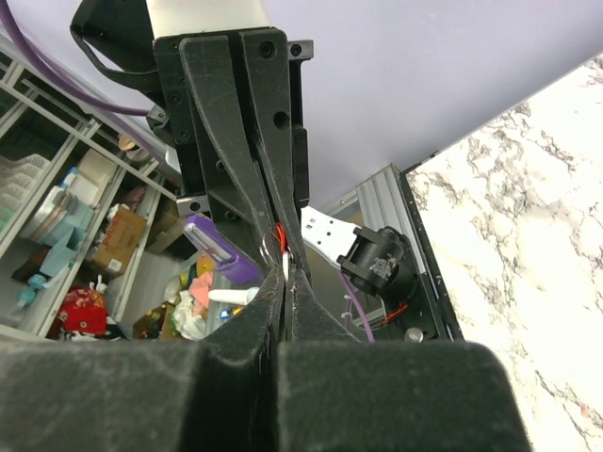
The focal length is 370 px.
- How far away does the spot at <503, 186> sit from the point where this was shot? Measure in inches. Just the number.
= 22.7
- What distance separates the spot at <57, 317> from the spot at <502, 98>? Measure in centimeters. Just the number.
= 203.4
